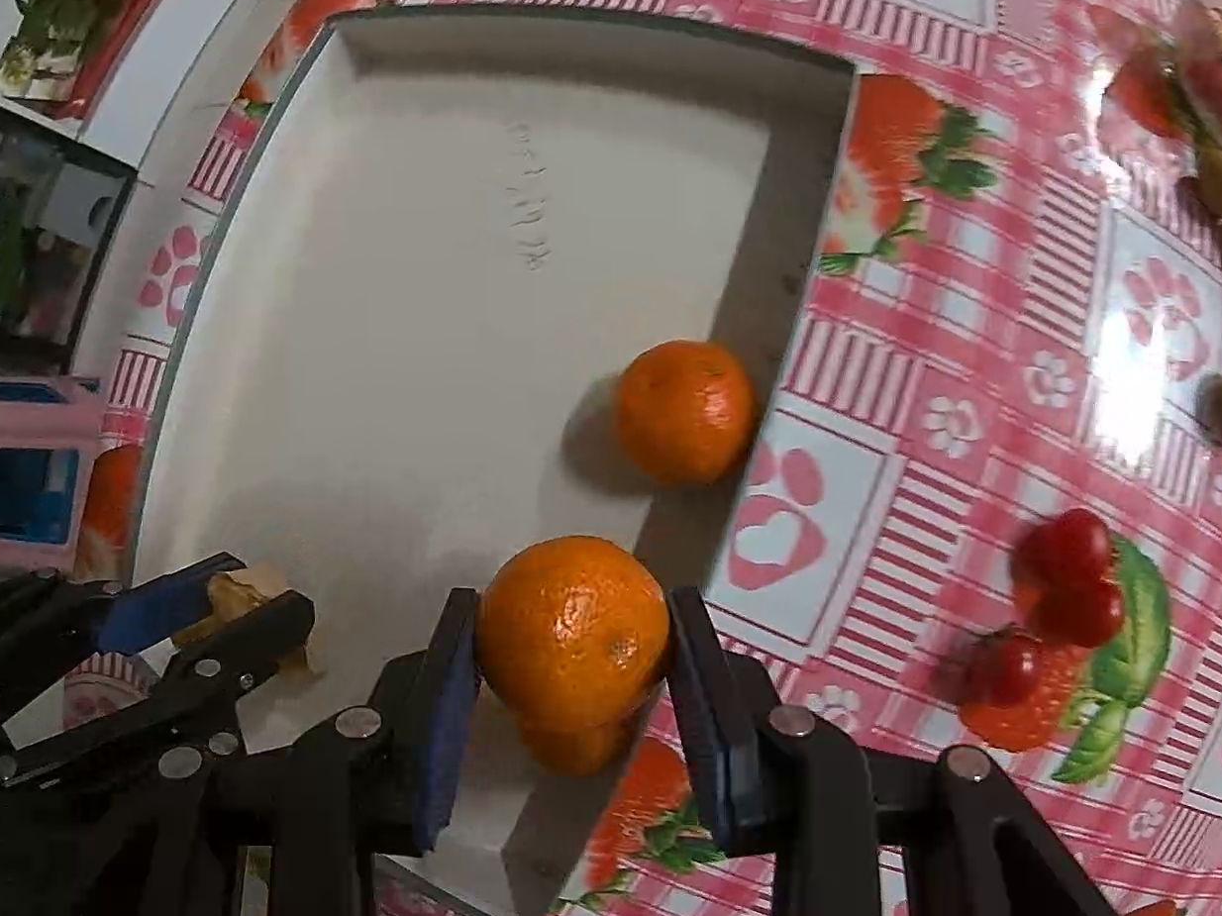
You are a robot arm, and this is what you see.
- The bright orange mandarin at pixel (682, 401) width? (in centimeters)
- The bright orange mandarin at pixel (682, 401): about 3.5cm.
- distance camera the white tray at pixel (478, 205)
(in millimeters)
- That's 201mm.
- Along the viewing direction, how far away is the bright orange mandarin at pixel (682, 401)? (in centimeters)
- It's about 14.6cm away.
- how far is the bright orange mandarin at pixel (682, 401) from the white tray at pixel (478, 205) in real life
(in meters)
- Looks like 0.111m.
